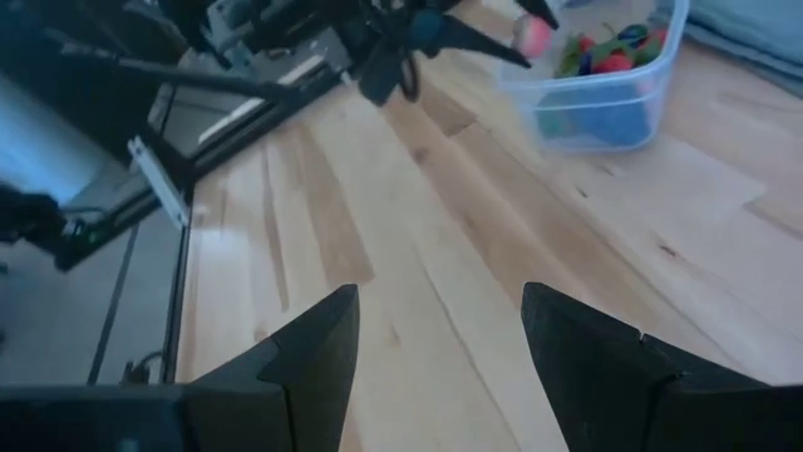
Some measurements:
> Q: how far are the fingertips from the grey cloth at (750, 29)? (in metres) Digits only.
0.379
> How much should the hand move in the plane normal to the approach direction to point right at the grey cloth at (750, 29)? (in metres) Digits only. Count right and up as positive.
0.262, 0.090
